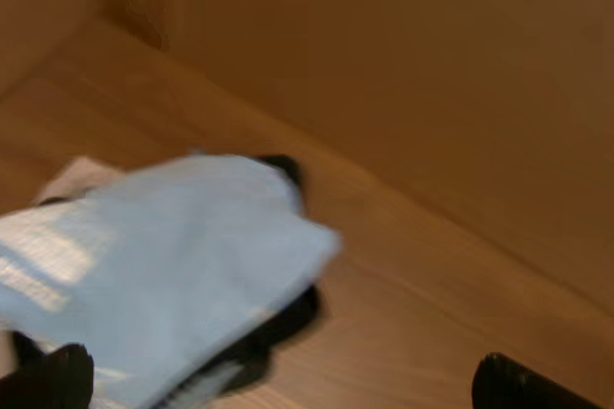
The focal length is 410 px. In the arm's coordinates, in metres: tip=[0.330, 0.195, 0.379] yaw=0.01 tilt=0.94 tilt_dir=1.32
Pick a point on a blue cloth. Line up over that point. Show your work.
Blue cloth: at (142, 271)
Where the gripper would land: (160, 400)
Error right in the picture: about -0.037 m
Error up in the picture: about 0.083 m
Picture right, in the arm's axes = (cos(yaw), sin(yaw)) = (cos(0.01), sin(0.01)) = (1.000, 0.010)
Picture up, in the arm's axes = (-sin(yaw), cos(yaw)) = (-0.010, 1.000)
Move = error right * picture right + error up * picture up = -0.037 * (1.000, 0.010) + 0.083 * (-0.010, 1.000) = (-0.038, 0.083) m
Goal = tip + move = (0.330, 0.195) + (-0.038, 0.083) = (0.292, 0.278) m
Distance to move = sqrt((-0.038)^2 + 0.083^2) = 0.091 m
Already lined up (within 0.02 m)? 0.091 >= 0.02, so no
